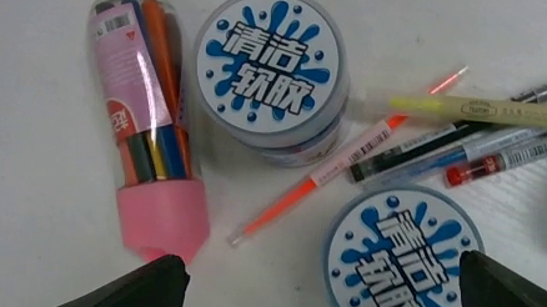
Query: In this image, is the yellow pen near x=453, y=107 less than 7 cm from the tips of the fingers? True or false?
Result: False.
Query: Can you see if the pink cap is left of the fingertips? True or false?
Result: True.
Query: I'm aiming for the blue-and-white splash lid near x=395, y=242: left or right from here? Use a full sentence.
Result: With respect to the fingers, the blue-and-white splash lid near x=395, y=242 is located on the right.
